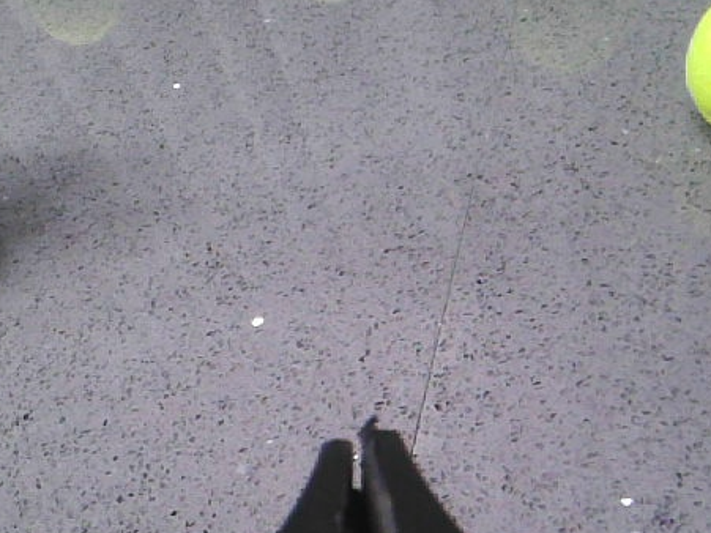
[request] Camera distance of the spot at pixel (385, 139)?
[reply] 39.2 centimetres.
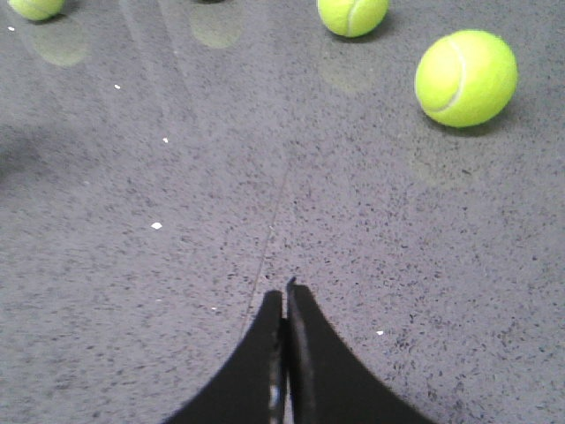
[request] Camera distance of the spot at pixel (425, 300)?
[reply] 23.1 centimetres.
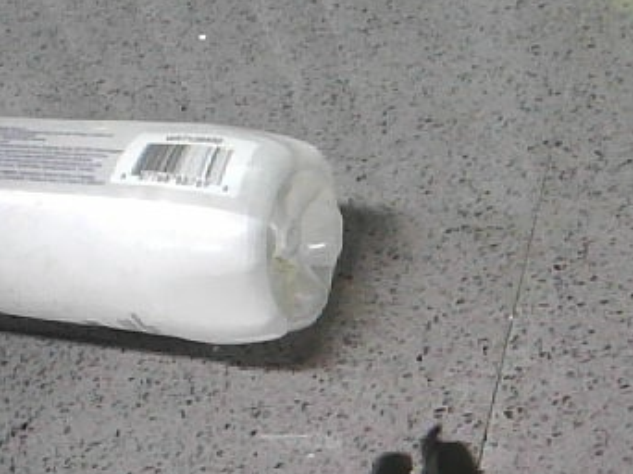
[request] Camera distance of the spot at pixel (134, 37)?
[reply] 50.7 centimetres.
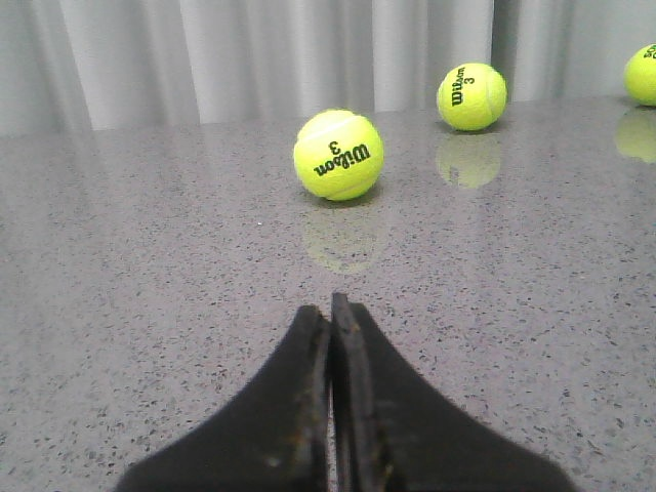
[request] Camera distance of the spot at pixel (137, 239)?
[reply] 34.9 centimetres.
